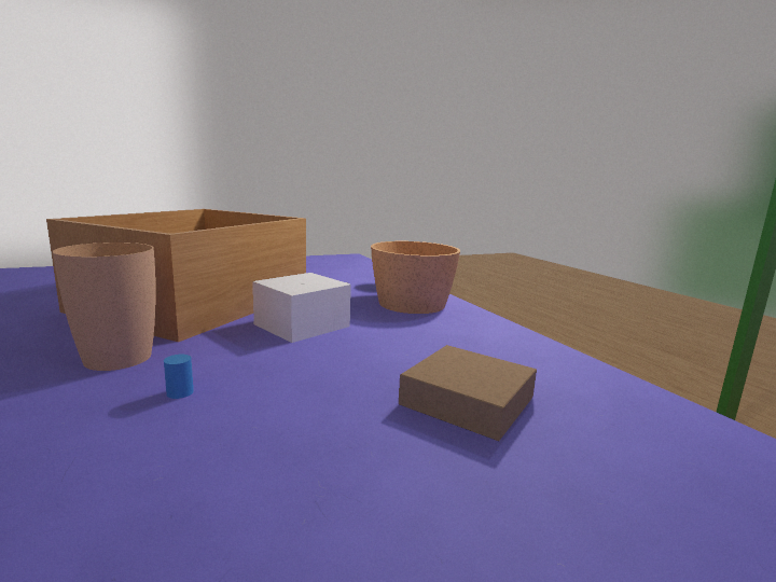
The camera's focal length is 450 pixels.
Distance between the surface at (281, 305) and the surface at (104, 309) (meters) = 0.186
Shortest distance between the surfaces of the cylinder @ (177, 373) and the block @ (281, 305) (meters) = 0.144
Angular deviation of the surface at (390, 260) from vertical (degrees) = 6
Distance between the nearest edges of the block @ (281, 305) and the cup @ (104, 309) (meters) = 0.126
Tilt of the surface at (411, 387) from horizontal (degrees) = 90
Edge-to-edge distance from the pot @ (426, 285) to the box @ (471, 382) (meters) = 0.194
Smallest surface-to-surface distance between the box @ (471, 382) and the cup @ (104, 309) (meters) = 0.271
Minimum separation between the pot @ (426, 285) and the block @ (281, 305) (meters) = 0.086
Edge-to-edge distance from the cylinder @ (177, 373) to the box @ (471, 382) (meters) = 0.191
